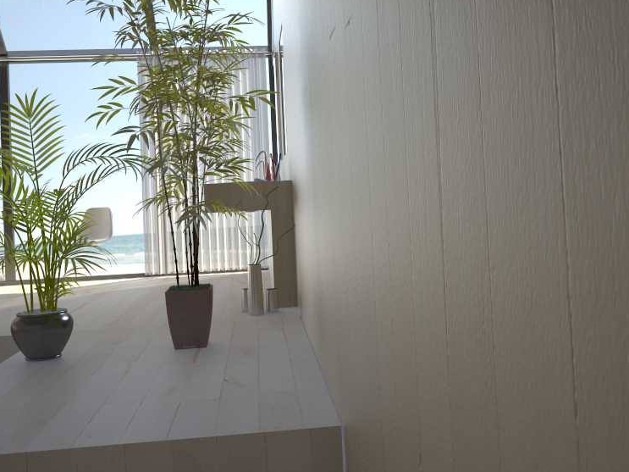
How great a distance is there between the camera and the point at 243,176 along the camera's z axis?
277 inches

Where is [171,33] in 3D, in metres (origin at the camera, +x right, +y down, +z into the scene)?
(-0.61, -0.86, 3.17)

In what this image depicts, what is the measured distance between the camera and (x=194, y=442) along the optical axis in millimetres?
2157

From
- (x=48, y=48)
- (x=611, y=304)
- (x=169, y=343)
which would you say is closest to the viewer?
(x=611, y=304)

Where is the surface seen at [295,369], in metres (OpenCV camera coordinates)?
(-0.07, 0.51, 2.94)

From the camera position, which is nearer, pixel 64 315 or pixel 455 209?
pixel 455 209

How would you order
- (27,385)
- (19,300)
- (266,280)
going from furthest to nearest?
(266,280) > (19,300) > (27,385)

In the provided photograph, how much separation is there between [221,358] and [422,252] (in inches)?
91.4

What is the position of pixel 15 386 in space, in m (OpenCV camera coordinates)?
(-1.12, 0.56, 2.92)

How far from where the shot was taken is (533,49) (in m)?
0.56

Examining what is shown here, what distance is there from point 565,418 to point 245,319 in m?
3.74

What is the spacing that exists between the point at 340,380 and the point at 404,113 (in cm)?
127

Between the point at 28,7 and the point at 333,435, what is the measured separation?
16.6 meters

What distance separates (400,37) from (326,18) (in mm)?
1072

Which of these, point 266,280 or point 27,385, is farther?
point 266,280

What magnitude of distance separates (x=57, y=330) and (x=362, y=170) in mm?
2245

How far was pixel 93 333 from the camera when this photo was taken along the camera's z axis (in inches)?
160

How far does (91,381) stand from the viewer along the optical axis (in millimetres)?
2929

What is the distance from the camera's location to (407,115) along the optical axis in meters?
1.05

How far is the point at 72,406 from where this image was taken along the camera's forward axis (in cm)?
258

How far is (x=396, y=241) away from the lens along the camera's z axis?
119 cm

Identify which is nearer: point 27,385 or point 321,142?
point 321,142

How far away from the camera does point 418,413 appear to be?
1.10 meters
